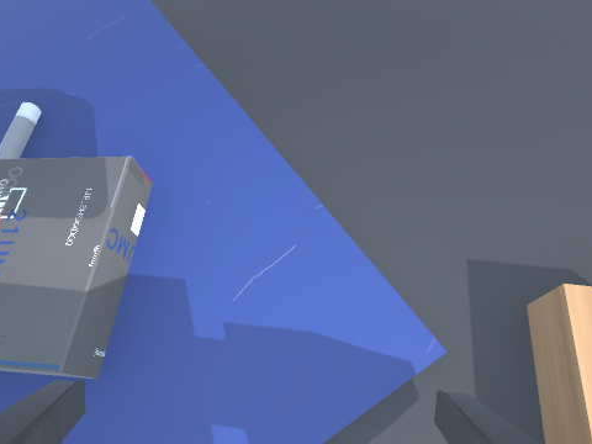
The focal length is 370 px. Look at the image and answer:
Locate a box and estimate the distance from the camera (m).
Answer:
(30, 269), 0.126 m

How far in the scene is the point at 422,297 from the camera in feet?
0.443

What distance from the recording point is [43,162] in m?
0.150

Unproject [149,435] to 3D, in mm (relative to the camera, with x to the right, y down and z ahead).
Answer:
(-48, 70, 118)

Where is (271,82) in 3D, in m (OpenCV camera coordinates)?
(-0.013, -0.074, 0.194)

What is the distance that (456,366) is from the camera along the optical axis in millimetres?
124

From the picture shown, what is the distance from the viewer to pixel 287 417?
0.118m

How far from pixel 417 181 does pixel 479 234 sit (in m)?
0.032

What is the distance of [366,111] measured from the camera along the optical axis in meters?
0.179

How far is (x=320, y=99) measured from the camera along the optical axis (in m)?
0.185

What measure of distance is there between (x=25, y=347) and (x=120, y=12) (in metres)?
0.218

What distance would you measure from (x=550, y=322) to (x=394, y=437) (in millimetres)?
58

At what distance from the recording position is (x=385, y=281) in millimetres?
136

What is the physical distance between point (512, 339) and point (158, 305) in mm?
125

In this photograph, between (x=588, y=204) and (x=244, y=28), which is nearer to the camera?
(x=588, y=204)

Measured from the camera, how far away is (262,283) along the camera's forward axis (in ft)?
0.459

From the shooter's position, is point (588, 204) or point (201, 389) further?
point (588, 204)
